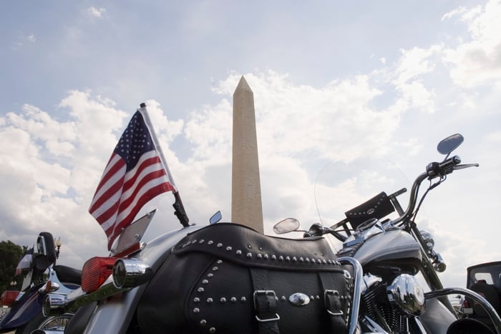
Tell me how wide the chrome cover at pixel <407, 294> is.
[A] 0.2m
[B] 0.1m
A
